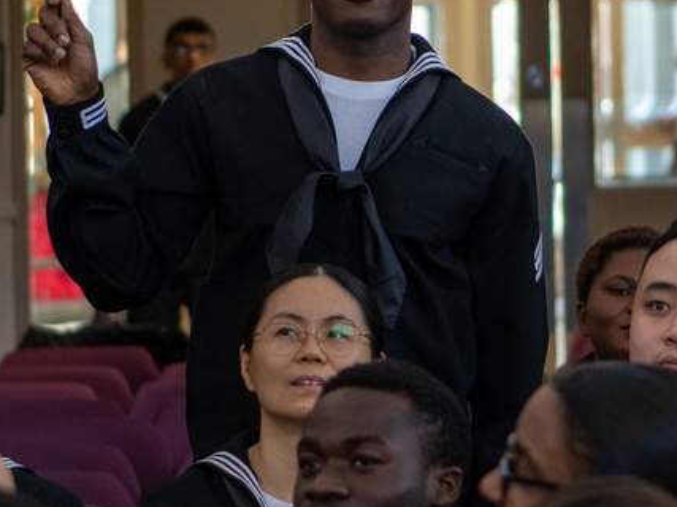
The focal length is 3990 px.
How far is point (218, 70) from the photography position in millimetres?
6893

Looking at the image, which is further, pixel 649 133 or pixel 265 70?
pixel 649 133

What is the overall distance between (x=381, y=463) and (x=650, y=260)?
5.64ft

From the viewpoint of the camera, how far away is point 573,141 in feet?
54.0

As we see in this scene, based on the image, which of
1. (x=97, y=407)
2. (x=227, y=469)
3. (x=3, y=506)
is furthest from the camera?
(x=97, y=407)

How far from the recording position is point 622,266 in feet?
27.8

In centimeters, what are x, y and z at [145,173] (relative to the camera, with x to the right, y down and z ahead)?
(-33, -13, 670)

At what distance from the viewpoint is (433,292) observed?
671cm

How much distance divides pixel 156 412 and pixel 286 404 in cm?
328

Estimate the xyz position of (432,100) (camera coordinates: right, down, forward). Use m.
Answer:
(0.16, -0.26, 6.78)

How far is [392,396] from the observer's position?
5.28 metres

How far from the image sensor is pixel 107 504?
6995 millimetres

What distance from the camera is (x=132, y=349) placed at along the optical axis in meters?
11.3

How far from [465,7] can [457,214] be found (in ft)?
32.4

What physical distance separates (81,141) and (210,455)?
550mm

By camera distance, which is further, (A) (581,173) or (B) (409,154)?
(A) (581,173)

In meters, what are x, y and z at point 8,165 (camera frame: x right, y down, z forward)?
(-1.32, -0.35, 16.00)

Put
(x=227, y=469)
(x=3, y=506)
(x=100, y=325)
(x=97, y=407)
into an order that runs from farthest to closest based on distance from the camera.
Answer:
(x=100, y=325)
(x=97, y=407)
(x=227, y=469)
(x=3, y=506)

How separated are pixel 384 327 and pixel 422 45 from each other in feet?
2.54

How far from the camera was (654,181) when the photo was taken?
54.5ft

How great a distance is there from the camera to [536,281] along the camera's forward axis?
22.5 ft

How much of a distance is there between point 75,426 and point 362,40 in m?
1.71
